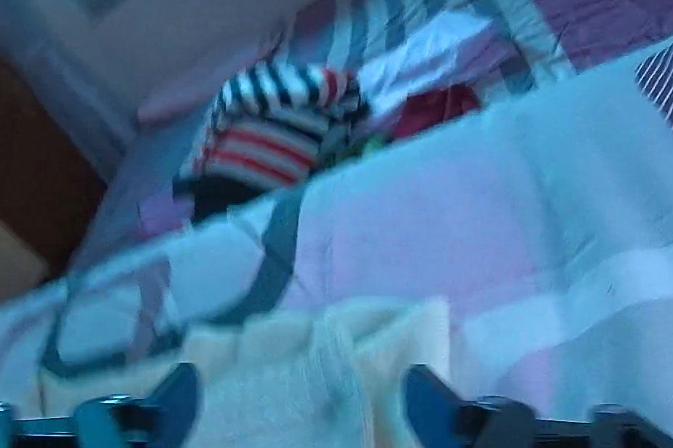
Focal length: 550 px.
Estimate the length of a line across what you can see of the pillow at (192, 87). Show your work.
Real span ~ 56.5 cm
Edges: (142, 124), (284, 21)
Span in the image = sqrt((284 - 142)**2 + (124 - 21)**2) = 175 px
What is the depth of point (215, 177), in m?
0.836
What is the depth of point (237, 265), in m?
0.333
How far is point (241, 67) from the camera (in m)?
1.515
